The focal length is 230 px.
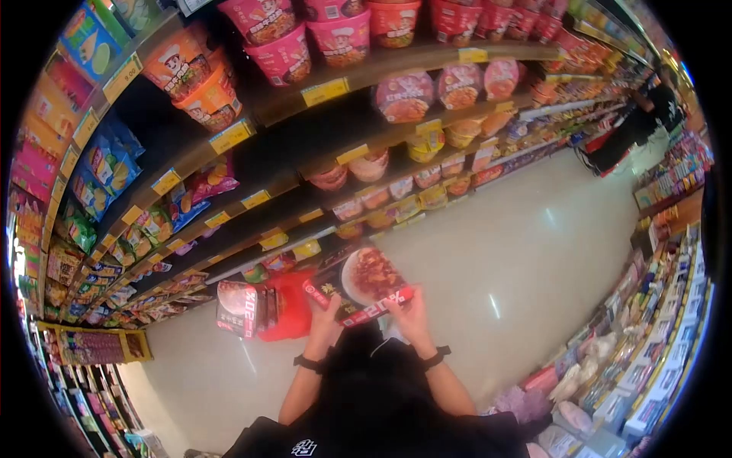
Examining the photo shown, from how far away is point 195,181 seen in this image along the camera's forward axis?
561 mm

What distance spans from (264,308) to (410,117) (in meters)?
0.753

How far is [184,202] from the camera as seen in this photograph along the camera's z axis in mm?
563

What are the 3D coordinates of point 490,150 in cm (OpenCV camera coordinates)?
(65.4, -37.9, 103.5)

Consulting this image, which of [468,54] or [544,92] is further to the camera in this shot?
[544,92]

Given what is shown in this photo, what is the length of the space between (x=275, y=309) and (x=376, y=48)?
0.863 meters

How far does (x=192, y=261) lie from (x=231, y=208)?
551 millimetres

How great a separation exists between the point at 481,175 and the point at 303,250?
3.878 feet

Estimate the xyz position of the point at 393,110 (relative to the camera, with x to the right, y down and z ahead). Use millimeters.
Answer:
(80, -306, 574)

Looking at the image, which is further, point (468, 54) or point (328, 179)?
point (328, 179)

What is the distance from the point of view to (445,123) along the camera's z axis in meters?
0.712

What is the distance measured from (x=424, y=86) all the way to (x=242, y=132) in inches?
18.00

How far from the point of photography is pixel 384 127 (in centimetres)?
64.7

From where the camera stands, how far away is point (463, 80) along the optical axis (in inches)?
20.67

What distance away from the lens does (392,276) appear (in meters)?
0.428

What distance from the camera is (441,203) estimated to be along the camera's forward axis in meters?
1.414

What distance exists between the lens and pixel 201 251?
89.4cm

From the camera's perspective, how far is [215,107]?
0.313 meters

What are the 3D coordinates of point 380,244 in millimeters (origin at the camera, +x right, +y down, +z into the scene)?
(106, 128, 1493)

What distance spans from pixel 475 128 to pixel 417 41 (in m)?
0.514
